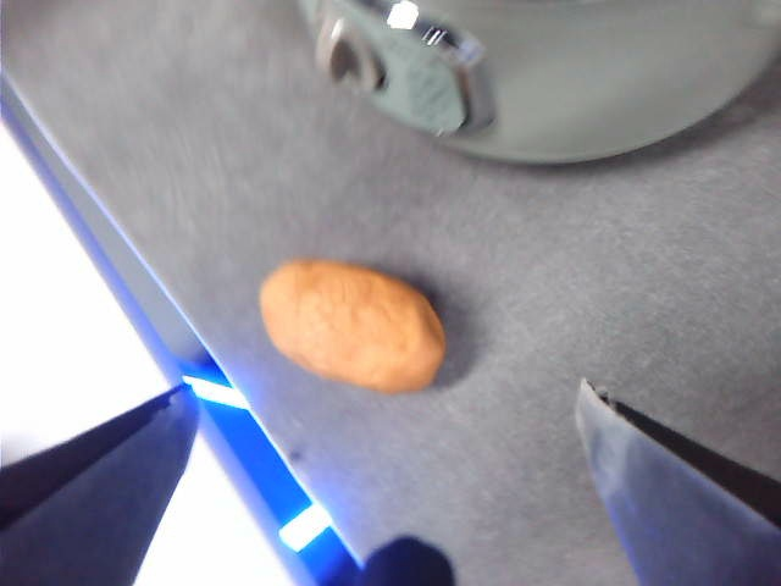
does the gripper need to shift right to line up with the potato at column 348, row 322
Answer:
no
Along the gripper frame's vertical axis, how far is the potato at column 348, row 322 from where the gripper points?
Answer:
2.7 cm down
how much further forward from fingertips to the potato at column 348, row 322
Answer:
10.4 cm
